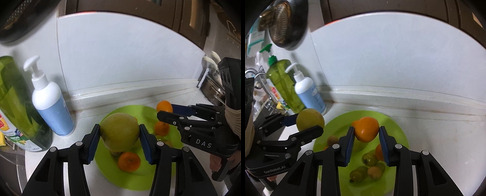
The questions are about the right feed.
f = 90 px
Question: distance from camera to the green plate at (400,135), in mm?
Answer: approx. 186 mm

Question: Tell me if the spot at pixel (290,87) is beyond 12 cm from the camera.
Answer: yes

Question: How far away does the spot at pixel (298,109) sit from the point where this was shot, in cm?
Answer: approx. 24 cm

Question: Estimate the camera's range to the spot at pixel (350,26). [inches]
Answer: approx. 6 in

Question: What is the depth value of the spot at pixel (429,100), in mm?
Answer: approx. 212 mm

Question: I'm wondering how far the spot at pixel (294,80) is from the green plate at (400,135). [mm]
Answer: approx. 326 mm

